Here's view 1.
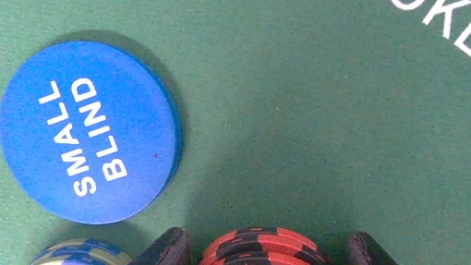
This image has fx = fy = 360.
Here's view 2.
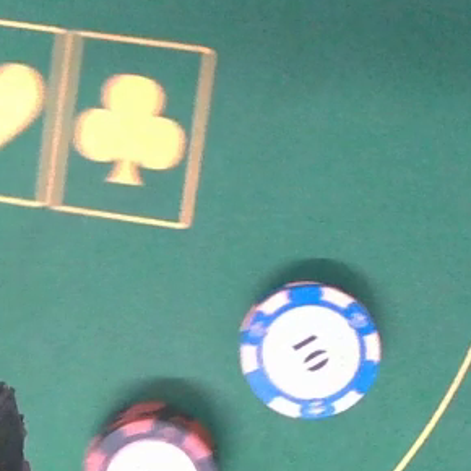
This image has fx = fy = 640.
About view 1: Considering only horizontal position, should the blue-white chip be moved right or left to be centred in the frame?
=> Right
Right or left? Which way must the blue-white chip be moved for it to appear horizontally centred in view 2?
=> Left
